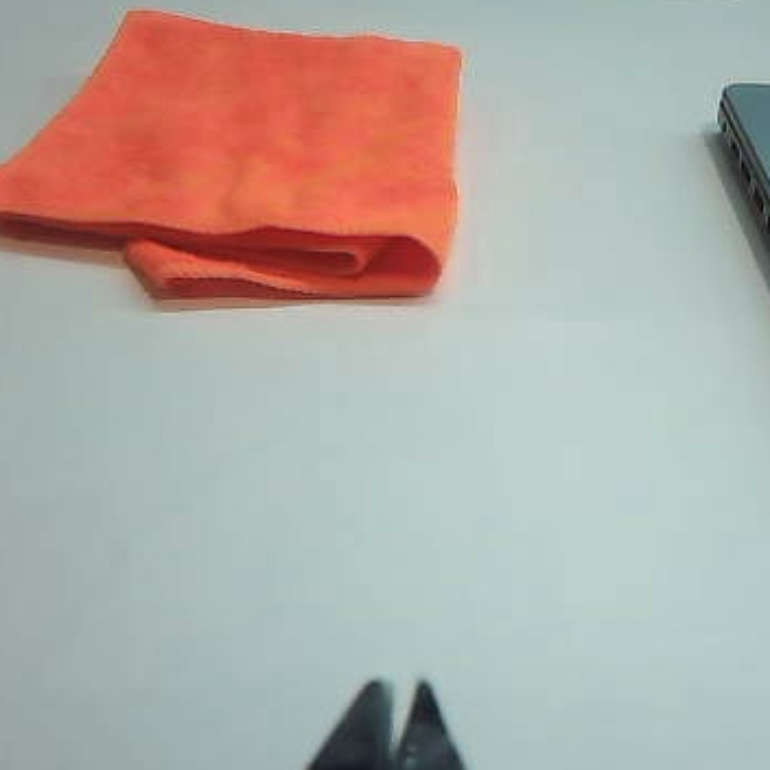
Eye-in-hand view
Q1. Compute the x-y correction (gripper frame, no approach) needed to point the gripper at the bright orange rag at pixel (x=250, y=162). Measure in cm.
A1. left 8.8; down 5.1

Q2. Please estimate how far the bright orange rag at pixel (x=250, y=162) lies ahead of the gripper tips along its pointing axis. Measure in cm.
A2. 29.8

